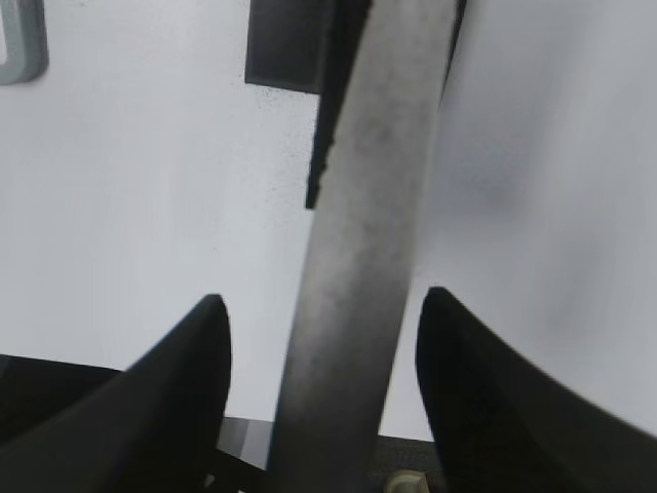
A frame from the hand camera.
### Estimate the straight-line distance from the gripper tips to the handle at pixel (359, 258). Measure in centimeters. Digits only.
5.2

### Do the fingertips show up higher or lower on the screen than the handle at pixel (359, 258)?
lower

